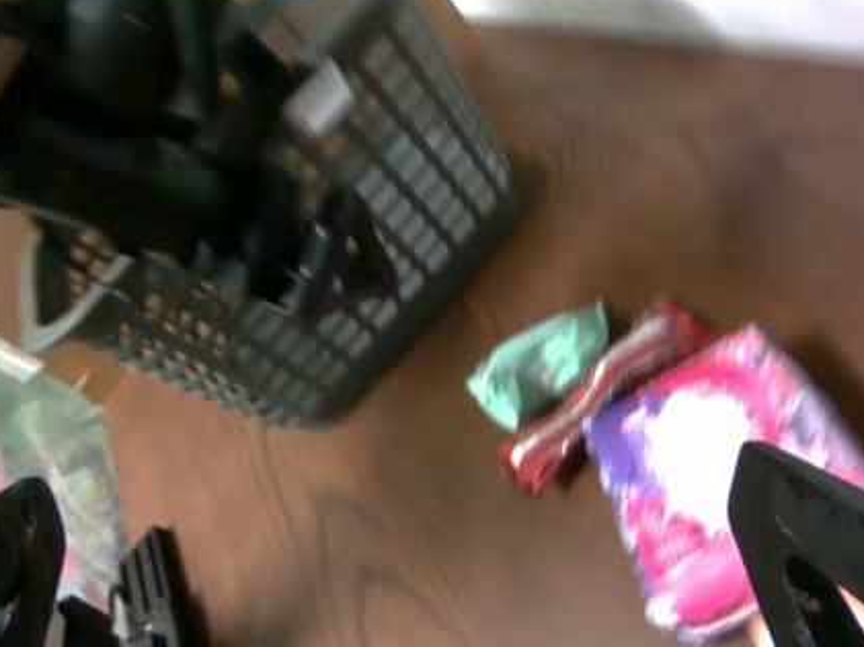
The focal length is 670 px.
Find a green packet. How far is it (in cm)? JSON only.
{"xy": [538, 362], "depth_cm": 49.8}
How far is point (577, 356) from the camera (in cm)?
47.3
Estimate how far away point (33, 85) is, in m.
0.247
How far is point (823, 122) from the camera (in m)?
0.504
